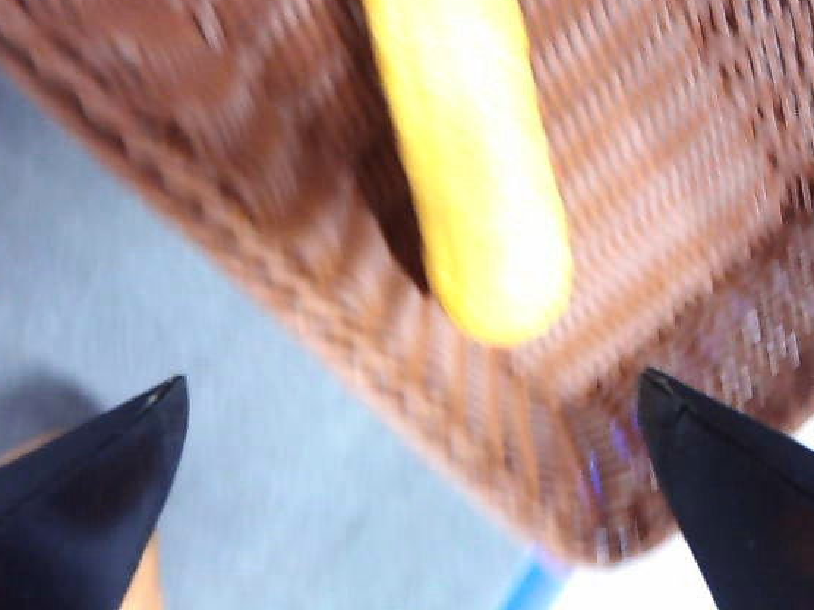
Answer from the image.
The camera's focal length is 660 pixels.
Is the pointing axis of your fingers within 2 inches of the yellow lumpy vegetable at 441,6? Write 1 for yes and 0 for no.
0
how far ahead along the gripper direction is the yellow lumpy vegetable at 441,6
approximately 4 inches
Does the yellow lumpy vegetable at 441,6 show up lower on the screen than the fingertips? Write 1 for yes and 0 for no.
0
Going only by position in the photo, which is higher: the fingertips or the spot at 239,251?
the spot at 239,251
